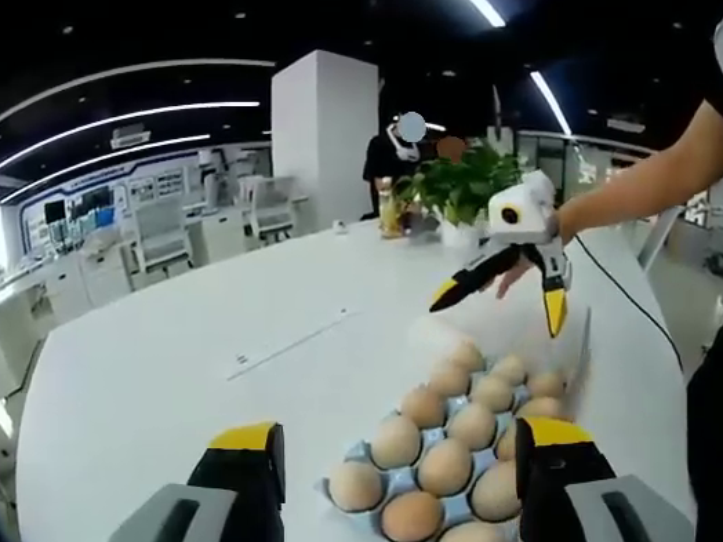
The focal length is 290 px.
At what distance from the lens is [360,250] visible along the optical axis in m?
0.892

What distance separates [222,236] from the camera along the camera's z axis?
2314mm

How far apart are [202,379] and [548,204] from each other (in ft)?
1.634

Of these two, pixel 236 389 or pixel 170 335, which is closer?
pixel 236 389

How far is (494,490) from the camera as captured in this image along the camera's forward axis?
0.463ft

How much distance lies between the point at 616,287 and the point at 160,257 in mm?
2663

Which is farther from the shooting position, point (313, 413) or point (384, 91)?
point (384, 91)

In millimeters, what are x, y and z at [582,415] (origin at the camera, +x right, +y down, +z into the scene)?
(236, 156, 219)

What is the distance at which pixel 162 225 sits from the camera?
195.4cm

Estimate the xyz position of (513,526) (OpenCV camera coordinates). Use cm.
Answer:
(9.6, 17.1, 11.8)

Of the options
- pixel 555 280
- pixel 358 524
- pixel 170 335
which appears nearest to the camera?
pixel 358 524

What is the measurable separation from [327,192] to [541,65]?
321.2cm

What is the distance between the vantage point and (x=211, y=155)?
4.729 m

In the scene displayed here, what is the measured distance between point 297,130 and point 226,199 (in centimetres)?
111.3

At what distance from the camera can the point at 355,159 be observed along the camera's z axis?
3.224 m

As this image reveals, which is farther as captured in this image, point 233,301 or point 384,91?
point 384,91

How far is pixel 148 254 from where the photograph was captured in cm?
185.0

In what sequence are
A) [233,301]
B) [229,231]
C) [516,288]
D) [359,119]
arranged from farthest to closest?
[359,119] > [229,231] > [233,301] > [516,288]

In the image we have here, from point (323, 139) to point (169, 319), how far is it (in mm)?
2807

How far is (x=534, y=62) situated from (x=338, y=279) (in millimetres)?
3989

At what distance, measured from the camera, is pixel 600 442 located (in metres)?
0.179

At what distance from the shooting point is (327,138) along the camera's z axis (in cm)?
292.2

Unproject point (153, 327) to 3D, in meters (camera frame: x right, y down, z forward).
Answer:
(-0.439, 0.108, 0.491)
